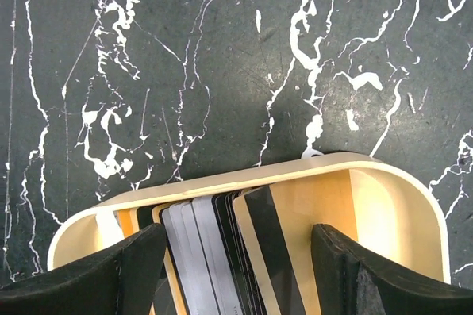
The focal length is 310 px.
is the tan tray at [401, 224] more right than the gripper fingers
Answer:
yes
Please estimate how far the tan tray lies ahead of the gripper tips along its pointing axis. A rough figure will do.
Answer:
1cm
